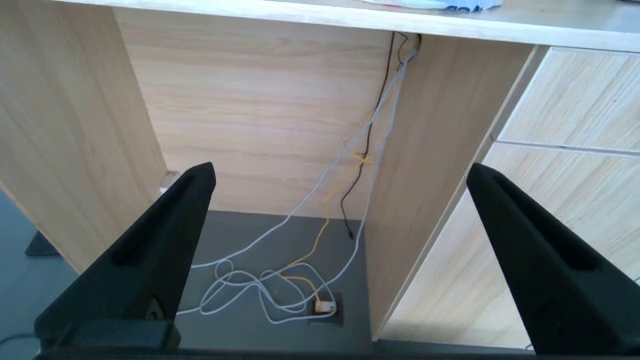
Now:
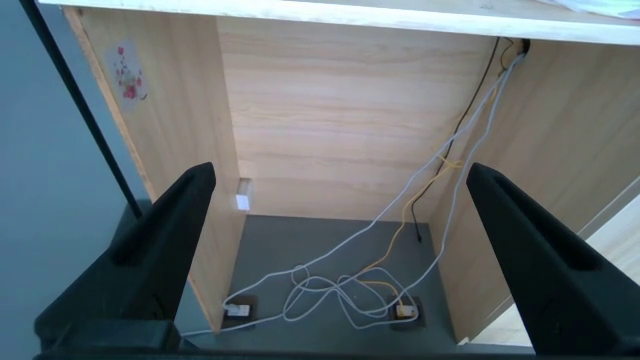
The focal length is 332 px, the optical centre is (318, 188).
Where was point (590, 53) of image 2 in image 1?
[449, 47]
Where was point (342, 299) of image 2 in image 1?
[262, 294]
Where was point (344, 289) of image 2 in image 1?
[265, 284]
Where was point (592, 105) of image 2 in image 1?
[447, 98]
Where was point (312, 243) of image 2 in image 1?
[243, 237]
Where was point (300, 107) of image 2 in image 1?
[212, 100]
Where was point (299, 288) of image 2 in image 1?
[220, 282]
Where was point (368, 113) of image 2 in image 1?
[281, 107]
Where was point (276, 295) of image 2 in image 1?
[197, 286]
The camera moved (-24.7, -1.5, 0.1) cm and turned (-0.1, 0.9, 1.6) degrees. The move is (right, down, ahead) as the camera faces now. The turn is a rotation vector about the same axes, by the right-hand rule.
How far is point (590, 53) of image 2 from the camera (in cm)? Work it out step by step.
Match in image 1: (449, 47)
Lens distortion: small
With the camera's turn undone = (449, 47) rotated by (0.1, -0.9, -1.6) degrees = (439, 44)
Parallax in x = 439 - 590 = -151 px
Pixels from centre = 439 - 318 = 121 px
Depth = (focal length * move right - pixels from centre * move ahead) / parallax = (332 * (-24.7) - 121 * 0.1) / (-151) = (-8200.4 - 12.1) / (-151) = -8212.5 / (-151) = 54.4 cm
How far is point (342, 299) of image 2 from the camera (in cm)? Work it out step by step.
Match in image 1: (262, 294)
Lens distortion: small
With the camera's turn undone = (262, 294) rotated by (0.1, -0.9, -1.6) degrees = (260, 295)
Parallax in x = 260 - 342 = -82 px
Pixels from centre = 260 - 318 = -58 px
Depth = (focal length * move right - pixels from centre * move ahead) / parallax = (332 * (-24.7) - (-58) * 0.1) / (-82) = (-8200.4 - (-5.8)) / (-82) = -8194.6 / (-82) = 99.9 cm
